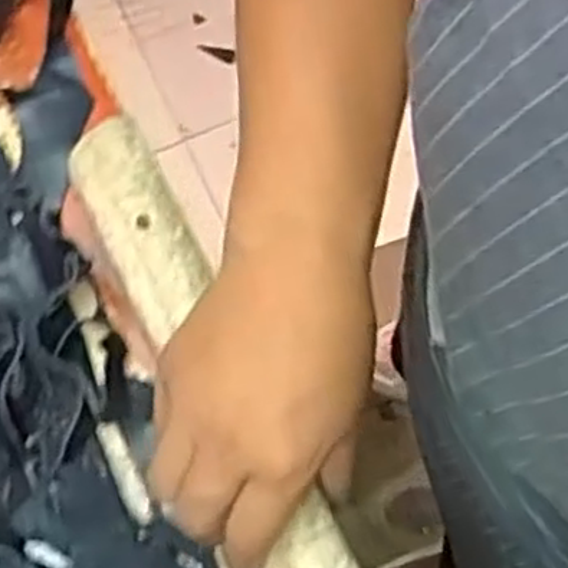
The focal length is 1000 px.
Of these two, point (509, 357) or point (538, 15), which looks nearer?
point (538, 15)

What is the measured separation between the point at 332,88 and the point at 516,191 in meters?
0.128

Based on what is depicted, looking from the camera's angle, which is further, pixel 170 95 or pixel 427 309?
pixel 170 95

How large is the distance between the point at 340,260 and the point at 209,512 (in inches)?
4.36

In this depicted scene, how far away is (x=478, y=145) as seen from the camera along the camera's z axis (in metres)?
0.277

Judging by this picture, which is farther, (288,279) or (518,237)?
(288,279)

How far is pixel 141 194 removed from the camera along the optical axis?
1.521ft

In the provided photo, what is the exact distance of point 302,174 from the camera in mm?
384

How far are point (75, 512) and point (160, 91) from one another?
4.396 ft

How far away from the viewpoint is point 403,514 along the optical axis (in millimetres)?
1304

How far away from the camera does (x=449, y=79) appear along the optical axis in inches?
11.11

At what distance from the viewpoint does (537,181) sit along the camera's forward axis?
26.4 centimetres

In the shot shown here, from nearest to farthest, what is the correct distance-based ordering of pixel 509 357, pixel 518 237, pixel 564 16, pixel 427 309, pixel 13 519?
pixel 564 16 < pixel 518 237 < pixel 509 357 < pixel 13 519 < pixel 427 309

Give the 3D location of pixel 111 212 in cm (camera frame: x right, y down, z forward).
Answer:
(-8.2, -3.4, 46.9)

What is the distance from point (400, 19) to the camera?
378 mm

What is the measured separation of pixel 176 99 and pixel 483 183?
147.2 centimetres

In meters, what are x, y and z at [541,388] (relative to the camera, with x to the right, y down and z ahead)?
(0.075, 0.030, 0.298)

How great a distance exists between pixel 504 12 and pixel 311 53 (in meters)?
0.130

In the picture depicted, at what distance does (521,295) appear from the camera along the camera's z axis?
0.285 metres

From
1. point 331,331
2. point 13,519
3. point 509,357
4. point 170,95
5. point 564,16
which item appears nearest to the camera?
point 564,16

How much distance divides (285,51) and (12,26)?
0.219 metres

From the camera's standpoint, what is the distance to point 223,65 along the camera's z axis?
1.698 m

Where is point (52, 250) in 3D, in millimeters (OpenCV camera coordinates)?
(-111, -16, 474)
